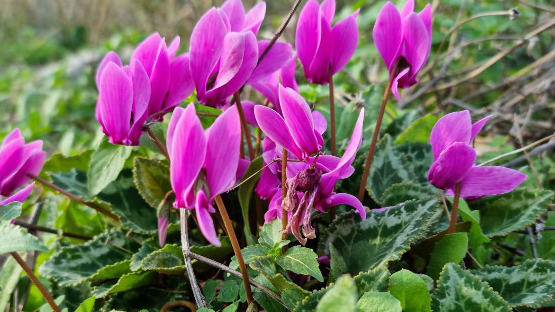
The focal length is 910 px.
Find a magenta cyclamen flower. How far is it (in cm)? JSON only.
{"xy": [307, 165], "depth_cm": 24.7}
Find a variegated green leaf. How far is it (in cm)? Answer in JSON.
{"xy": [379, 234], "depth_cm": 26.9}
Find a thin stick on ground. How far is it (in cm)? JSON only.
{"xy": [197, 288], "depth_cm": 26.1}
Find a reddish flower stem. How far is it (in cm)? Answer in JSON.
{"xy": [239, 257], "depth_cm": 24.3}
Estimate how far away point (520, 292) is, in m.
0.263
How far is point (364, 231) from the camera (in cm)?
27.1
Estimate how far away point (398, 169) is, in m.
0.308
